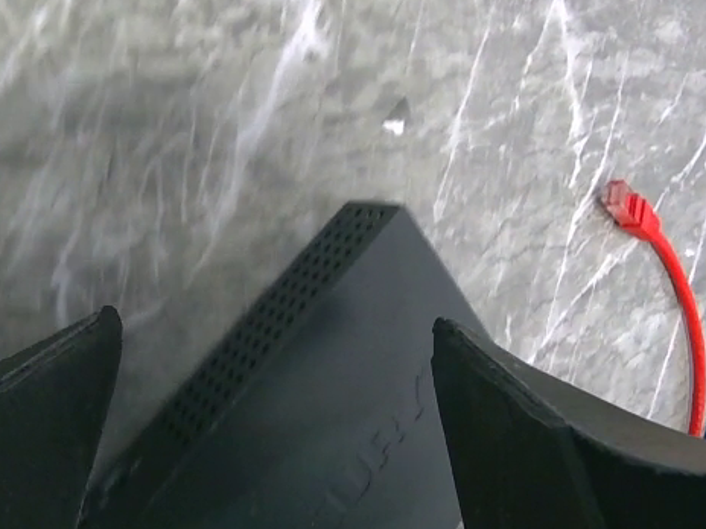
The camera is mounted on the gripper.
From where the camera sits, does the spot at pixel <394, 26> lie nearer than the spot at pixel <581, 450>? Write 1 for yes and 0 for no. 0
How far is the spot at pixel <499, 519> away from the spot at pixel <394, 26>? I need it in millimeters. A rough figure will do. Don't use digits. one hundred forty-four millimetres
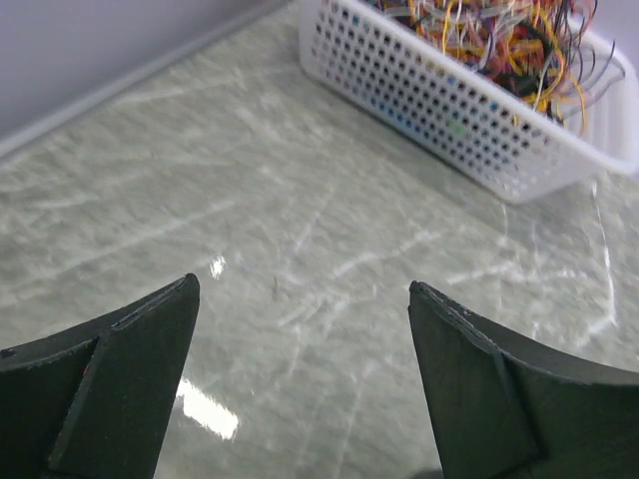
From where the camera sits, does the spot at pixel <392, 168> lie nearer than the spot at pixel <517, 434>? Write 1 for yes and 0 for no. 0
How far is the spot at pixel <392, 168> away from the spot at pixel <424, 250>? I need it in millimeters. A rough figure will do. Don't use digits. ninety-two millimetres
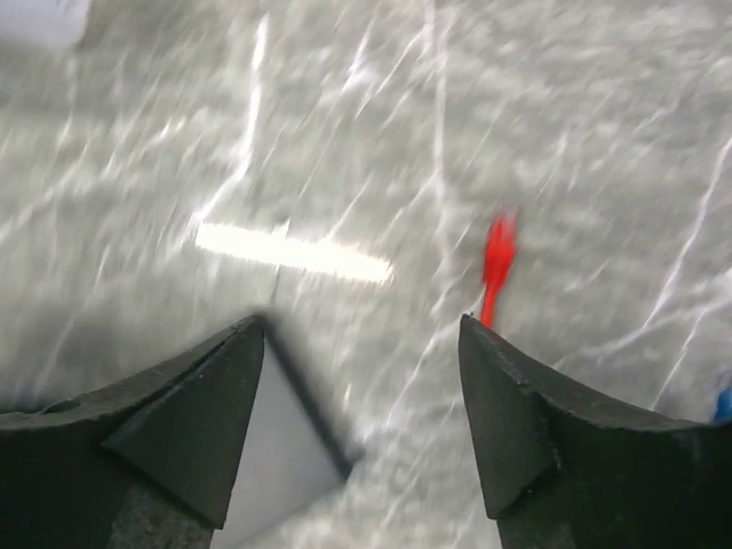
From where the camera sits, does the spot at pixel <189, 440> lie nearer than the spot at pixel <619, 44>? Write 1 for yes and 0 for no. 1
How far is the spot at pixel <223, 145> away from the spot at pixel <189, 440>? I need it in millimeters. A rough figure will do. Don't use digits. two hundred nine millimetres
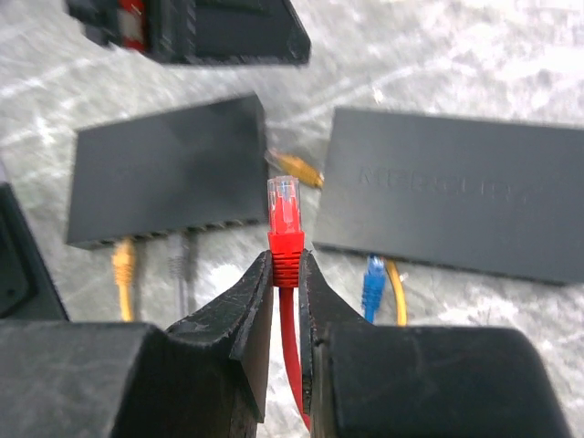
From where the camera sits, does the spot at pixel <25, 50> lie nearer than the spot at pixel <425, 405>? Write 1 for yes and 0 for no. 0
How far is the spot at pixel <425, 405> away from the spot at pixel <165, 18>? I need it in millimeters. A rough figure will do. Don't use digits. one hundred forty-one millimetres
